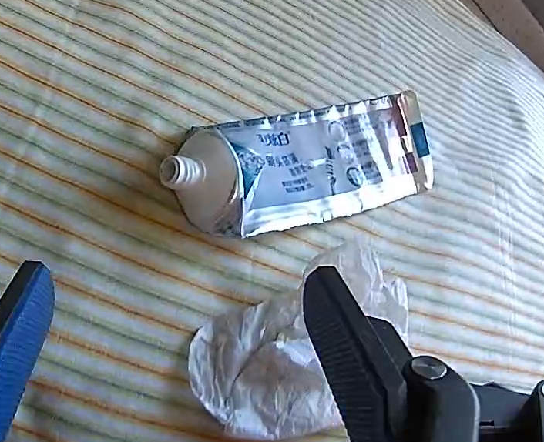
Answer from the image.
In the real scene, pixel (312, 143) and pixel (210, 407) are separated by 13.5 centimetres, point to point.
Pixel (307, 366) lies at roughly 17.6 centimetres from the camera.
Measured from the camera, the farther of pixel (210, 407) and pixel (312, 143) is pixel (312, 143).
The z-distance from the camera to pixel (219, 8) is 23.9 centimetres.
